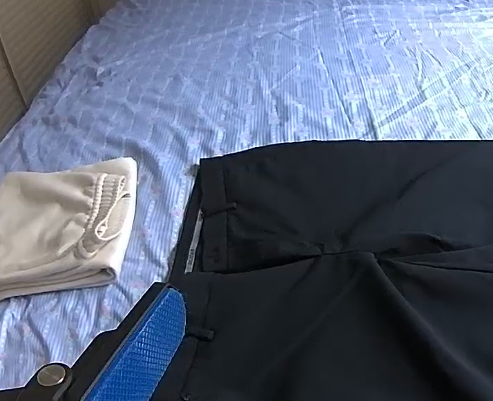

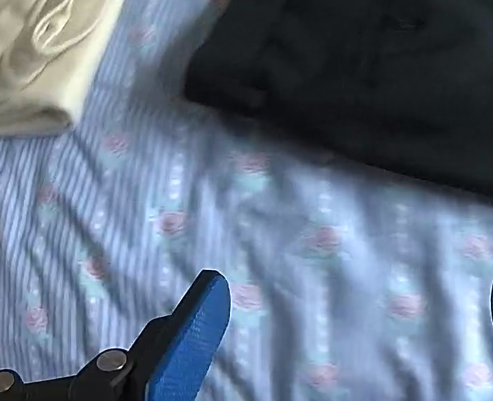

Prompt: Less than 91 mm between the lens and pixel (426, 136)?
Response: no

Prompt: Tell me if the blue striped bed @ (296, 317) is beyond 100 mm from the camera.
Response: yes

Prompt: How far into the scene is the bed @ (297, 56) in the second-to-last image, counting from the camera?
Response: 927 mm

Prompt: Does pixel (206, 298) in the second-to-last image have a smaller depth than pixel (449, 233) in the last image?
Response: no

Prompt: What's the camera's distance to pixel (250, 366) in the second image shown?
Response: 224 mm

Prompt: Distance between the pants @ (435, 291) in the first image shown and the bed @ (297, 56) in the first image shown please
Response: 648 mm

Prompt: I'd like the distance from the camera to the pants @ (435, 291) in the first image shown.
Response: 466 mm

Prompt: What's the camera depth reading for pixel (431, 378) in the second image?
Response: 212 mm

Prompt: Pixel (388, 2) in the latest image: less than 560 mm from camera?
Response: yes

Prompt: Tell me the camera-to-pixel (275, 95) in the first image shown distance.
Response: 826 mm

